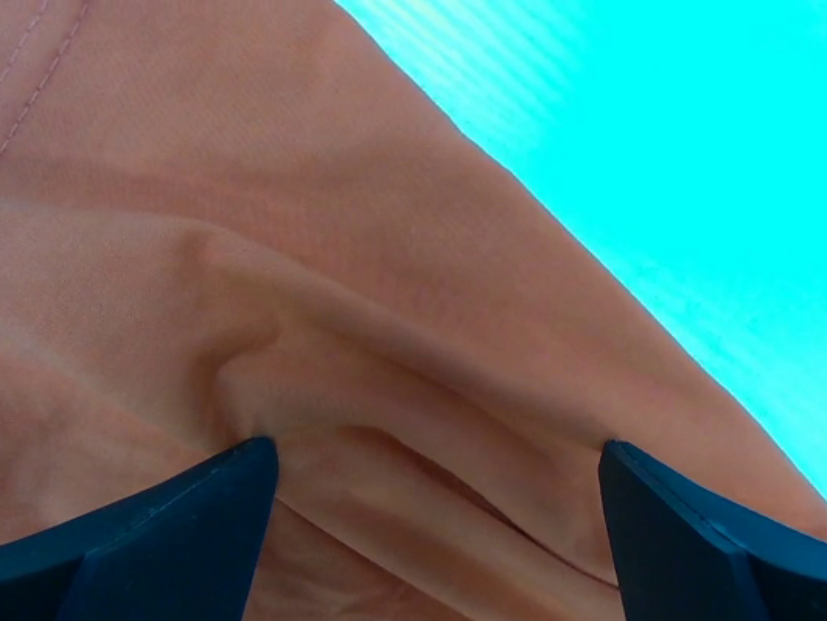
Tool tip moves 1 centimeter along its heading. Still short of the cloth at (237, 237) afterwards? (yes/no)
=> Yes
Right or left: which way to slide the gripper toward the cloth?
=> Left
